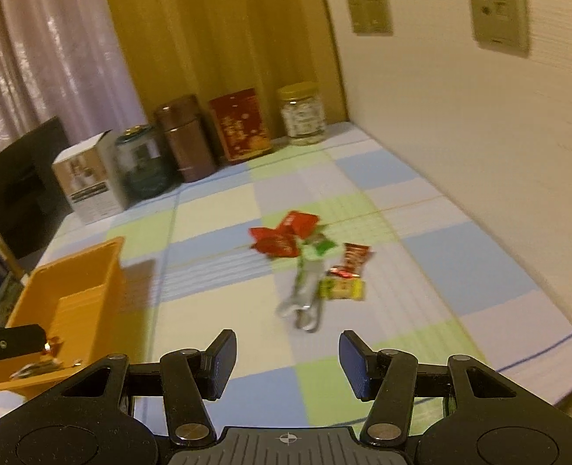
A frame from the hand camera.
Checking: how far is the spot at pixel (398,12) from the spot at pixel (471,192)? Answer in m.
0.31 meters
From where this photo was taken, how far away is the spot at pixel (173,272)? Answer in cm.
49 centimeters
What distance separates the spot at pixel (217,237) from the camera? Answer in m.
0.54 meters
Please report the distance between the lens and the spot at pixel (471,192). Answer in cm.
42 centimeters
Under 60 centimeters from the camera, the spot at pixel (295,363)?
Yes
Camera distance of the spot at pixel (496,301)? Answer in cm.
31 centimeters
